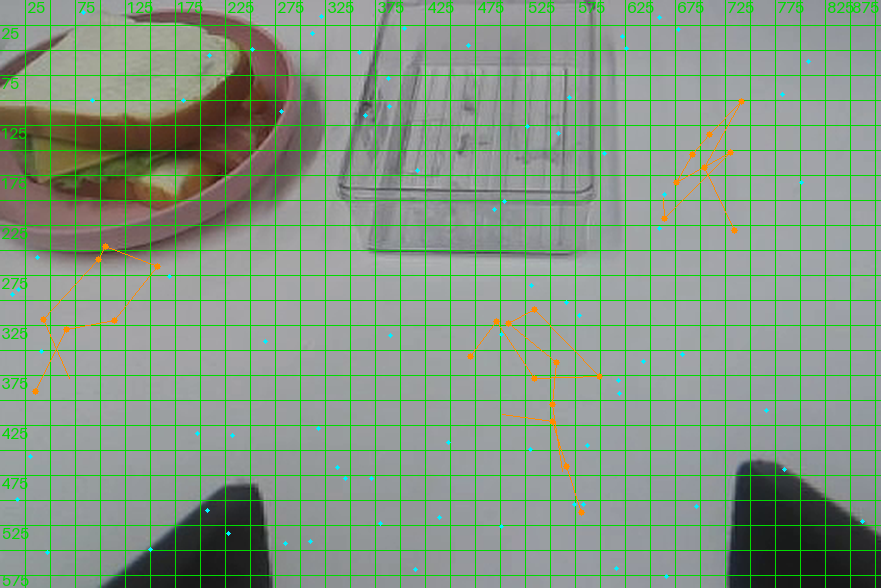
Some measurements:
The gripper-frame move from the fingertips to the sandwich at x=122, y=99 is 19.1 centimeters to the left, 0.4 centimeters up and 39.9 centimeters forward.
